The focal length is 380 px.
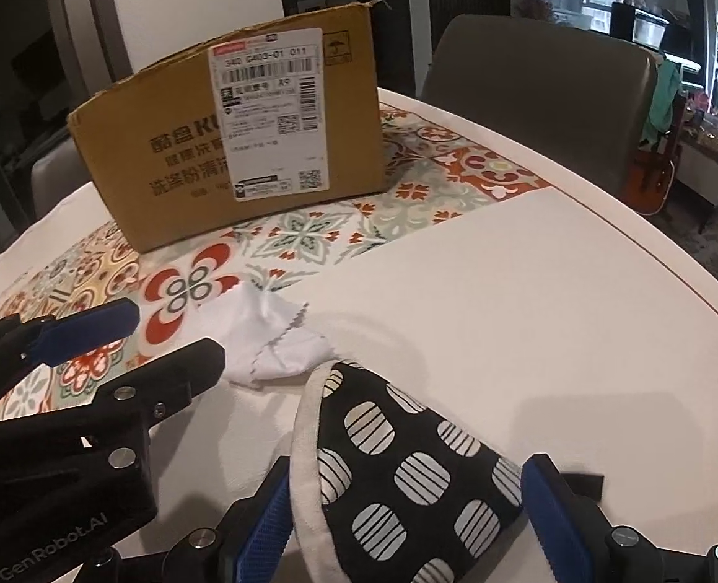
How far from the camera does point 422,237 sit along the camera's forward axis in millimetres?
245

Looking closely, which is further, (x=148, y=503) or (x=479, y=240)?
(x=479, y=240)

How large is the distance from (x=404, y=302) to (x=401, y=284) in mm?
15

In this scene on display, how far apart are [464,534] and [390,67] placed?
10.967 ft

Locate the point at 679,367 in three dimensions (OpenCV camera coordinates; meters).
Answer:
(0.167, 0.032, 0.146)

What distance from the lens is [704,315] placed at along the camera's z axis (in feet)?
0.540

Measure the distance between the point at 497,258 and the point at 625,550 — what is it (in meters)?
0.187

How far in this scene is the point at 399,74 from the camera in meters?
2.725

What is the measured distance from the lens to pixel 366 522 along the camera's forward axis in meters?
0.089

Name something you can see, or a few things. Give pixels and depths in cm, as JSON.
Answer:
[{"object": "black-and-white spotted cone-shaped mitt", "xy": [406, 490], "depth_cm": 9.9}]

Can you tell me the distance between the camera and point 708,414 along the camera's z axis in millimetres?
123

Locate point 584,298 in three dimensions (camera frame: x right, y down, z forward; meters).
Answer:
(0.126, 0.000, 0.189)

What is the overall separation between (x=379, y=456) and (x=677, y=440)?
141mm

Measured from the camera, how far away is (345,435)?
0.105 m

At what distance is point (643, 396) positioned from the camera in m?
0.140

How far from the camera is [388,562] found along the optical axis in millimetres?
83

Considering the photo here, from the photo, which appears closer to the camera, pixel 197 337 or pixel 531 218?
pixel 197 337
